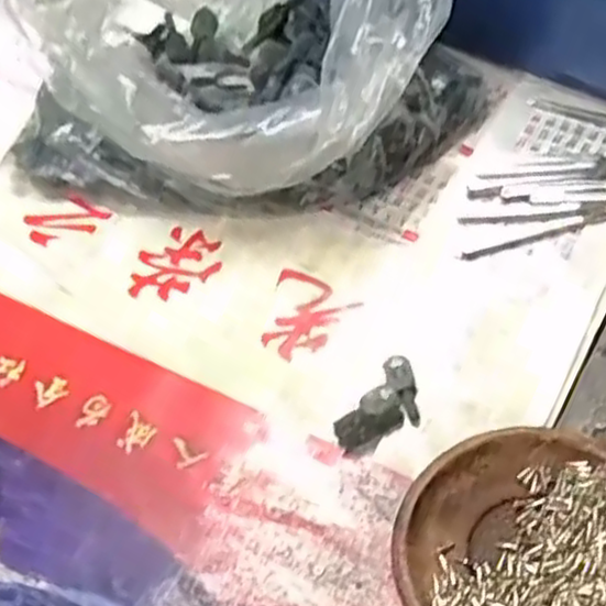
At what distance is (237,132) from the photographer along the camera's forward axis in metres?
0.41

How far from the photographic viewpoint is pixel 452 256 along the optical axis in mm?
419

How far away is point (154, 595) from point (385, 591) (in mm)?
104

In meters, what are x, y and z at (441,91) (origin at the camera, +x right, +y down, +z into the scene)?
(0.082, -0.119, 0.463)

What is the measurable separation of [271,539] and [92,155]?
24.5cm

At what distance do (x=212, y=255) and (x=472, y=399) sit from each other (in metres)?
0.17

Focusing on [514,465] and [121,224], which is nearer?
[514,465]

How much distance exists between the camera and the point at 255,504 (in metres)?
0.35

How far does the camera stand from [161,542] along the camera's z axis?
1.155 feet

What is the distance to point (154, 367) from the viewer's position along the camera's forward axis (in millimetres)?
408

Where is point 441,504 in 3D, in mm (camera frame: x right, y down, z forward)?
(62, 90, 326)

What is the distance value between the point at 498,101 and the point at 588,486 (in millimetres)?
251

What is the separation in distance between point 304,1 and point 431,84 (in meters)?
0.11

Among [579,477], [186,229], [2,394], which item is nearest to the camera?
[579,477]

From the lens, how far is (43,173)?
47.5 cm

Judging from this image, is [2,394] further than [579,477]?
Yes

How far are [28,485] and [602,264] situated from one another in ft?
1.03

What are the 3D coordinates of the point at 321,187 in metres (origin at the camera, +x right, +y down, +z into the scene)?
(0.013, -0.061, 0.444)

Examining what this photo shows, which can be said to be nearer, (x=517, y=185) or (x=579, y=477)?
(x=579, y=477)

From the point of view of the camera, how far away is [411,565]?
1.013 ft

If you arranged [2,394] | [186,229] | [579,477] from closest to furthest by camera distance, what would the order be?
1. [579,477]
2. [2,394]
3. [186,229]

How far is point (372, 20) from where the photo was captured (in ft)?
1.37

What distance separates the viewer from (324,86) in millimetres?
411
